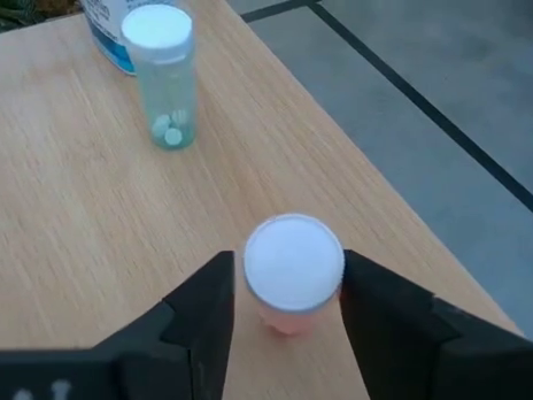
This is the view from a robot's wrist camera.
Input: Treating the image as a 2D array with row 0 at the bottom, is the pale green bottle at (167,85) in a lower-numbered row than the pink bottle at (292,282)?
Output: no
Input: Which way should the pale green bottle at (167,85) be pushed to move it toward the middle of the photo, left or right?
Output: right
Input: Suppose the robot picks up the pale green bottle at (167,85), then the pink bottle at (292,282). Which way does its hand move between the picks, left or right?
Output: right
